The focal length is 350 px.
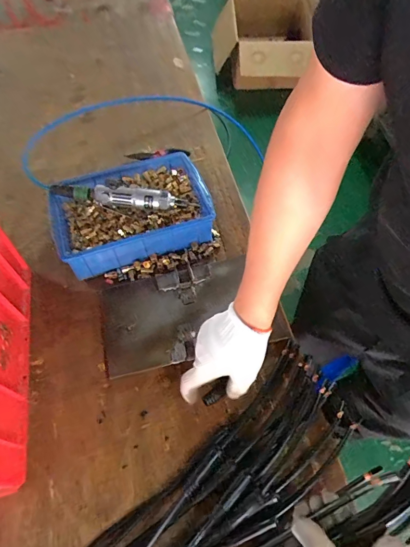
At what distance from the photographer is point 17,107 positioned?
41.23 inches

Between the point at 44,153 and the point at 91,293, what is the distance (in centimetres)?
39.0

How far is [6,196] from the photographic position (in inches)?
31.05

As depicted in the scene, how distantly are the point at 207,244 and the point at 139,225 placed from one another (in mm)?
143

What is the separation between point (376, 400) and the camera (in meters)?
0.60

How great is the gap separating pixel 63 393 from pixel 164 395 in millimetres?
161

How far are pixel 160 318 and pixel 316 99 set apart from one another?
1.350ft

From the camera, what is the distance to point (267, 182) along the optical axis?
0.39 metres

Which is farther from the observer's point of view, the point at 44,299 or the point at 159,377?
the point at 44,299

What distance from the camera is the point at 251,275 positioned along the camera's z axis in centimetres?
44.6

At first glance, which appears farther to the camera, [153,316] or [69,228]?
[69,228]

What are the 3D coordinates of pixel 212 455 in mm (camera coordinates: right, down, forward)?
(11, 249, 480)

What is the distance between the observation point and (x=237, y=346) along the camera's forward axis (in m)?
0.46

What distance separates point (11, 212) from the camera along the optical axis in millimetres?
802

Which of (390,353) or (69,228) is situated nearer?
(390,353)

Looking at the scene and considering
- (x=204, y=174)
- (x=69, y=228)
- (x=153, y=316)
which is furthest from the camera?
(x=204, y=174)

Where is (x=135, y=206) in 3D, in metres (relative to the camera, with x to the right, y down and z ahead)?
(-0.136, -0.131, 0.686)

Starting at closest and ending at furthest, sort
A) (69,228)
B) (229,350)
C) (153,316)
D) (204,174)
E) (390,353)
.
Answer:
1. (229,350)
2. (390,353)
3. (153,316)
4. (69,228)
5. (204,174)

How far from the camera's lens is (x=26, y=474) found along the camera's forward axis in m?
0.49

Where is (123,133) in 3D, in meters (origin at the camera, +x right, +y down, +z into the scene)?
(-0.205, -0.355, 0.888)

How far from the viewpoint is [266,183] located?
15.31 inches

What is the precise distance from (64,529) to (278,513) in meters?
0.28

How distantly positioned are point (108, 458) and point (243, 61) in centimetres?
205.7
